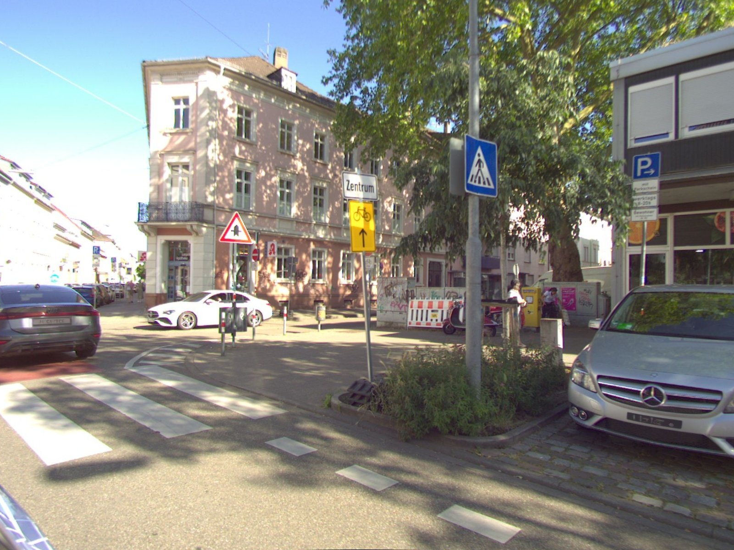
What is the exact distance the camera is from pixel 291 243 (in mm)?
26141

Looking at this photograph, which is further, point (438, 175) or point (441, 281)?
point (441, 281)

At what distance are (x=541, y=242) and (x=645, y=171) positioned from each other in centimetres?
210

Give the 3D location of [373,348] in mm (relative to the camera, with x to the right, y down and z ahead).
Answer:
(162, 1861, 11965)

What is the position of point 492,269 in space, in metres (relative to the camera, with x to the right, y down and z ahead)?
(11.42, -0.47, 41.74)

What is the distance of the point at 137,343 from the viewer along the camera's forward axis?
42.4 ft

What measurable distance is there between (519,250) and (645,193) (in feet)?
7.78

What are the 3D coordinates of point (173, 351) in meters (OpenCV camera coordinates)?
(-4.76, 1.83, 11.22)

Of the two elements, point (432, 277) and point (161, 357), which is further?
point (432, 277)

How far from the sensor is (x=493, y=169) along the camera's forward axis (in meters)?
5.03

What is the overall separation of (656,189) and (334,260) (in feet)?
71.6

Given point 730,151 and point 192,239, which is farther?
point 192,239

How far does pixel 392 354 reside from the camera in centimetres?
1072

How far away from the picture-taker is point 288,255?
26607 mm

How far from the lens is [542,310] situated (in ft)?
46.5

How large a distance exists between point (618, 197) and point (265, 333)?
1314cm

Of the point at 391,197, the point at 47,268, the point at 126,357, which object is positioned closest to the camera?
the point at 126,357

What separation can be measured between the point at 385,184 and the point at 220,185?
42.2ft

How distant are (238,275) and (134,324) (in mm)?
5664

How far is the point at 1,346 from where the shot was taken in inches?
287

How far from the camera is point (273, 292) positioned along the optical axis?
25211 mm

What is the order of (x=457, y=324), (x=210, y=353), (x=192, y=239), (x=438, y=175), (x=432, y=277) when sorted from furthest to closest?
(x=432, y=277) → (x=192, y=239) → (x=457, y=324) → (x=210, y=353) → (x=438, y=175)

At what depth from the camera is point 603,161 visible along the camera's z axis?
25.1 feet
